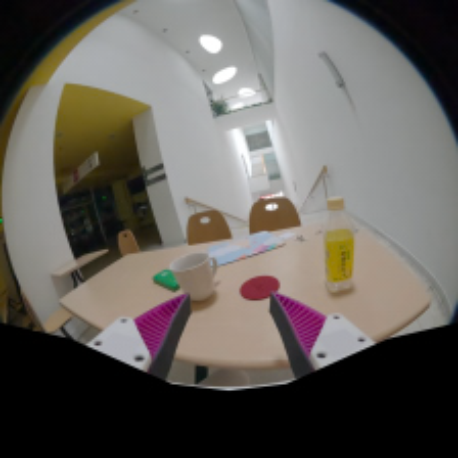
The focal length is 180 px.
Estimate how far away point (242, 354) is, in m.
0.214
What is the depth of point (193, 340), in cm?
26.3
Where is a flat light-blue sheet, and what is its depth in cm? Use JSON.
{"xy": [246, 254], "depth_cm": 57.8}
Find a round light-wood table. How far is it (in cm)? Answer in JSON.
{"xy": [303, 289], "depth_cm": 32.6}
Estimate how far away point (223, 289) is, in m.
0.412
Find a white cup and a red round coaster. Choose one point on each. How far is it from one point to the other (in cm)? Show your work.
White cup: pixel (195, 275), depth ≈ 35.6 cm
Red round coaster: pixel (260, 289), depth ≈ 37.1 cm
Difference across the image ≈ 14.3 cm
Depth difference = 37.1 - 35.6 = 1.5 cm
Straight-line distance = sqrt(difference across the image^2 + depth difference^2) = sqrt(14.3^2 + 1.5^2) = 14.4 cm
